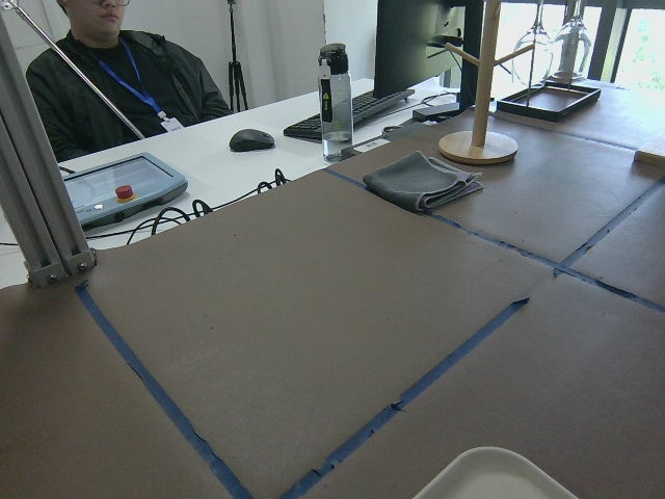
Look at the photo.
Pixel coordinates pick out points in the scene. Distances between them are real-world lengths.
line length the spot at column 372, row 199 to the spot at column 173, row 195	430 millimetres
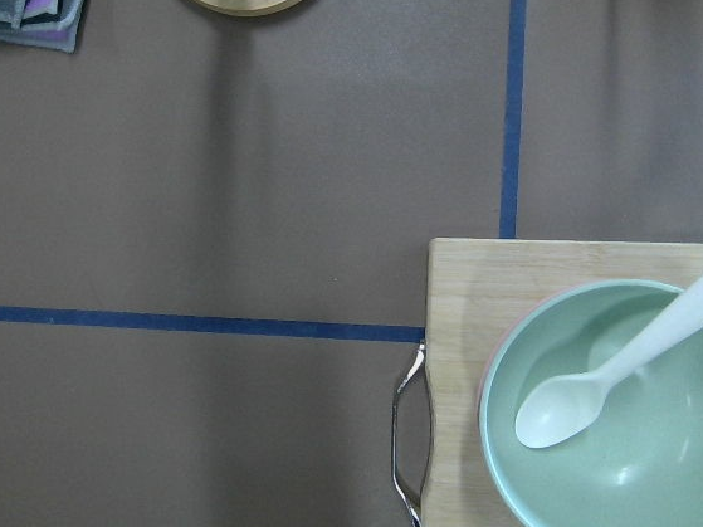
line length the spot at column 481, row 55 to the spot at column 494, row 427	226 millimetres
